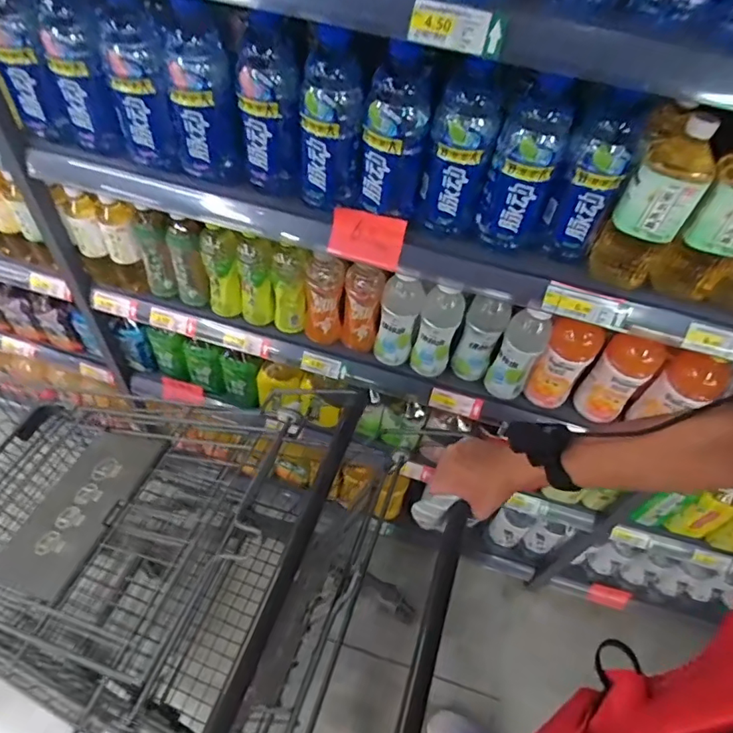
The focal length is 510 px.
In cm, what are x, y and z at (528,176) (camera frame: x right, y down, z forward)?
(20.1, -23.6, 63.4)

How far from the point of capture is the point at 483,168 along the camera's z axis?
25.73 inches

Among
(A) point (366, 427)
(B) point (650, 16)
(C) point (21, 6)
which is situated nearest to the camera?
(B) point (650, 16)

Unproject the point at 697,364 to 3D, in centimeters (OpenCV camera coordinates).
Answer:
(51.7, -0.3, 79.9)

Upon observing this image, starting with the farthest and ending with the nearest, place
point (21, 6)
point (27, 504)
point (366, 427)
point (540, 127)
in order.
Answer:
1. point (366, 427)
2. point (27, 504)
3. point (21, 6)
4. point (540, 127)

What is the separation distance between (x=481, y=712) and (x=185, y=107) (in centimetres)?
148.1

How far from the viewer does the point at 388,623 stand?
1.397 m

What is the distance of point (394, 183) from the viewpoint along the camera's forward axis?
2.266 feet

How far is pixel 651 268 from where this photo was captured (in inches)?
27.63

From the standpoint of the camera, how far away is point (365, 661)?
1.350 meters

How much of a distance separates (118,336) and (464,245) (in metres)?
0.854

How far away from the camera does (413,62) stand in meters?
0.589

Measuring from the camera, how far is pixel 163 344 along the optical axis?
1179mm

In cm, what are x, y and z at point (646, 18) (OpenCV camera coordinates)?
(26.3, -32.7, 48.1)

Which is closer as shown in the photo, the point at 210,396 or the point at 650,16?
the point at 650,16

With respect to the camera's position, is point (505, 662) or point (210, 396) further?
point (505, 662)

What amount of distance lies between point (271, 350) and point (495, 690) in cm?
107.7

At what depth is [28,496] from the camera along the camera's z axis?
93.2 centimetres

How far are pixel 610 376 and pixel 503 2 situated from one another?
577 millimetres

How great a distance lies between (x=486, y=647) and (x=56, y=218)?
1439 millimetres

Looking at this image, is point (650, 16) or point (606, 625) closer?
point (650, 16)

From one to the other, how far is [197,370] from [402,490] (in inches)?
24.00

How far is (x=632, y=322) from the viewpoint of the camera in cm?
71.5
